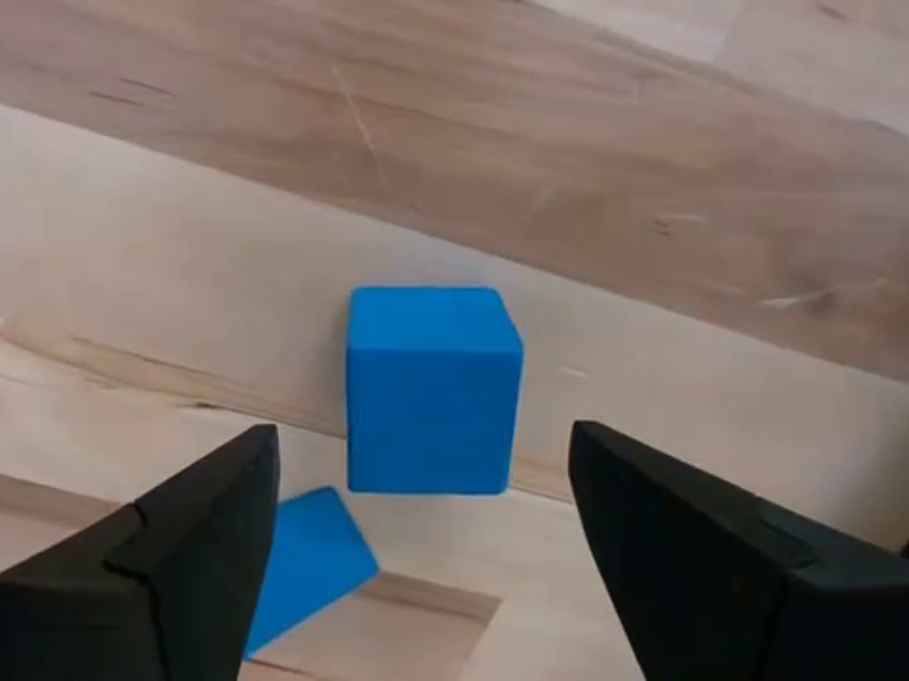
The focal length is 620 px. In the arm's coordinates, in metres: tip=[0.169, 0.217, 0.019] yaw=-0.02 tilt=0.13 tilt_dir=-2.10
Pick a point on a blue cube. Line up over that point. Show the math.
Blue cube: at (432, 386)
Spot straight below the gripper: (433, 448)
Error right in the picture ≈ 0.000 m
Error up in the picture ≈ 0.013 m
Picture right, in the arm's axes = (cos(yaw), sin(yaw)) = (cos(-0.02), sin(-0.02)) = (1.000, -0.020)
Picture up, in the arm's axes = (-sin(yaw), cos(yaw)) = (0.020, 1.000)
Move = error right * picture right + error up * picture up = 0.000 * (1.000, -0.020) + 0.013 * (0.020, 1.000) = (0.000, 0.013) m
Target = tip + move = (0.169, 0.217) + (0.000, 0.013) = (0.169, 0.230) m
Length of the move = sqrt(0.000^2 + 0.013^2) = 0.013 m
Lined up to begin with (within 0.02 m)? 0.013 < 0.02, so yes
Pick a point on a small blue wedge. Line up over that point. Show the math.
Small blue wedge: at (307, 555)
Spot straight below the gripper: (433, 448)
Error right in the picture ≈ -0.028 m
Error up in the picture ≈ -0.049 m
Picture right, in the arm's axes = (cos(yaw), sin(yaw)) = (cos(-0.02), sin(-0.02)) = (1.000, -0.020)
Picture up, in the arm's axes = (-sin(yaw), cos(yaw)) = (0.020, 1.000)
Move = error right * picture right + error up * picture up = -0.028 * (1.000, -0.020) + (-0.049) * (0.020, 1.000) = (-0.029, -0.048) m
Target = tip + move = (0.169, 0.217) + (-0.029, -0.048) = (0.140, 0.169) m
Length of the move = sqrt((-0.029)^2 + (-0.048)^2) = 0.056 m
Lined up to begin with (within 0.02 m)? 0.056 >= 0.02, so no
